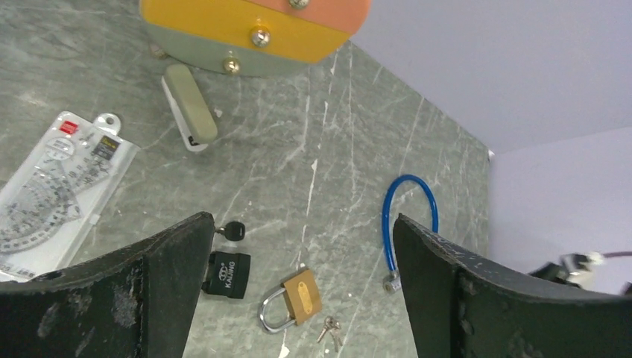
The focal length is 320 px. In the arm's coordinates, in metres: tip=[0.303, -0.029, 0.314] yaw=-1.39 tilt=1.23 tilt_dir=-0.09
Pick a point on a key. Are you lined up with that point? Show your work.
Key: at (233, 230)
Going straight down, the gripper lands at: (155, 244)
Gap right in the picture ≈ 0.095 m
Gap up in the picture ≈ 0.022 m
Picture right, in the arm's axes = (cos(yaw), sin(yaw)) = (cos(-1.39), sin(-1.39)) = (0.180, -0.984)
Picture up, in the arm's axes = (-sin(yaw), cos(yaw)) = (0.984, 0.180)
Move = gap right × picture right + gap up × picture up = 0.095 × (0.180, -0.984) + 0.022 × (0.984, 0.180) = (0.039, -0.090) m
New position = tip + move = (0.303, -0.029) + (0.039, -0.090) = (0.342, -0.119) m
Length of the move = √(0.039² + (-0.090)²) = 0.098 m
Lined up (within 0.02 m)? 0.098 ≥ 0.02, so no
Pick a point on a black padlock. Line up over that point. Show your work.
Black padlock: at (224, 283)
Going straight down, the gripper lands at: (155, 244)
Gap right in the picture ≈ 0.080 m
Gap up in the picture ≈ -0.044 m
Picture right, in the arm's axes = (cos(yaw), sin(yaw)) = (cos(-1.39), sin(-1.39)) = (0.180, -0.984)
Picture up, in the arm's axes = (-sin(yaw), cos(yaw)) = (0.984, 0.180)
Move = gap right × picture right + gap up × picture up = 0.080 × (0.180, -0.984) + (-0.044) × (0.984, 0.180) = (-0.029, -0.087) m
New position = tip + move = (0.303, -0.029) + (-0.029, -0.087) = (0.274, -0.116) m
Length of the move = √((-0.029)² + (-0.087)²) = 0.092 m
Lined up to begin with (within 0.02 m)? 0.092 ≥ 0.02, so no
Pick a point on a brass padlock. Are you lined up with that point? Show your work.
Brass padlock: at (299, 289)
Going straight down, the gripper lands at: (155, 244)
Gap right in the picture ≈ 0.199 m
Gap up in the picture ≈ -0.056 m
Picture right, in the arm's axes = (cos(yaw), sin(yaw)) = (cos(-1.39), sin(-1.39)) = (0.180, -0.984)
Picture up, in the arm's axes = (-sin(yaw), cos(yaw)) = (0.984, 0.180)
Move = gap right × picture right + gap up × picture up = 0.199 × (0.180, -0.984) + (-0.056) × (0.984, 0.180) = (-0.019, -0.206) m
New position = tip + move = (0.303, -0.029) + (-0.019, -0.206) = (0.284, -0.235) m
Length of the move = √((-0.019)² + (-0.206)²) = 0.207 m
Lined up (within 0.02 m)? 0.207 ≥ 0.02, so no
